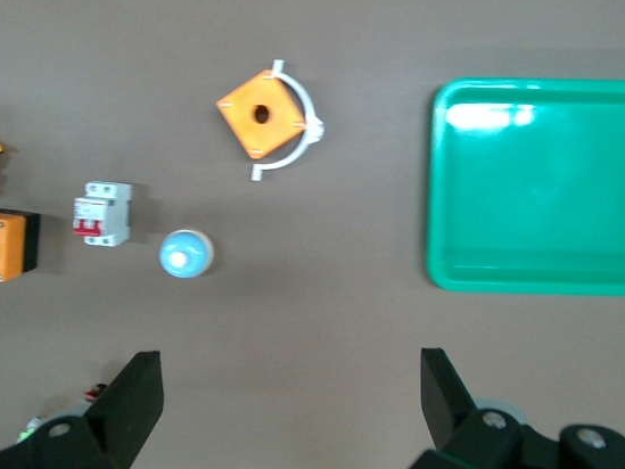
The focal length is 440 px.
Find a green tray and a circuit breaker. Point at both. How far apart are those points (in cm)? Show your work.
Green tray: at (557, 173), depth ≈ 55.7 cm
Circuit breaker: at (101, 223), depth ≈ 51.4 cm
Difference in the image plane ≈ 56.1 cm
Depth difference = 55.7 - 51.4 = 4.3 cm
Straight-line distance = sqrt(difference in the image plane^2 + depth difference^2) = sqrt(56.1^2 + 4.3^2) = 56.3 cm
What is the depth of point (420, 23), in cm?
54.4
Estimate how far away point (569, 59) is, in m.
0.543
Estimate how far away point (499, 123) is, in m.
0.553
